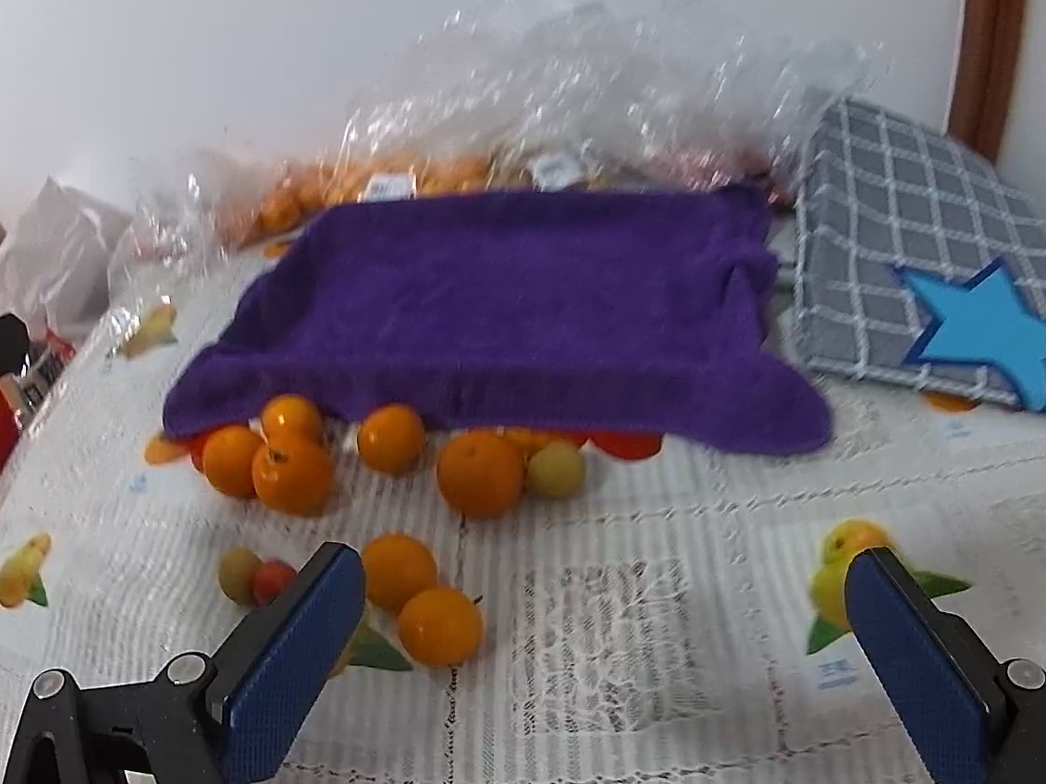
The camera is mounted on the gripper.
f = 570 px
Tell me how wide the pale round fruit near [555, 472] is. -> 2.6 centimeters
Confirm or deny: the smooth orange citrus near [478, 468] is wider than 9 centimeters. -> no
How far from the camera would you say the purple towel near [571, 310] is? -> 36.7 centimeters
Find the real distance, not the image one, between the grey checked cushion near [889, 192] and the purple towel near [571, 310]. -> 28.0 centimeters
